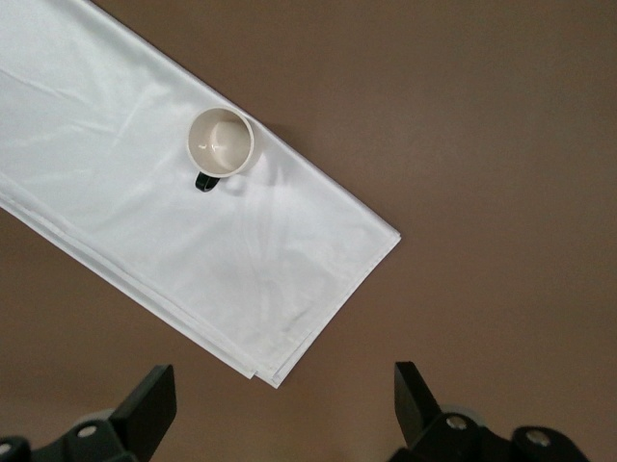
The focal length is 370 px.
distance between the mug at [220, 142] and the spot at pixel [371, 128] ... 23.6 cm
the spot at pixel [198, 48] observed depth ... 56.4 cm
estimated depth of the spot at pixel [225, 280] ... 61.7 cm
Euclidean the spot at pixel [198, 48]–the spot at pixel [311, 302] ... 43.6 cm
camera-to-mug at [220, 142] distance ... 58.3 cm
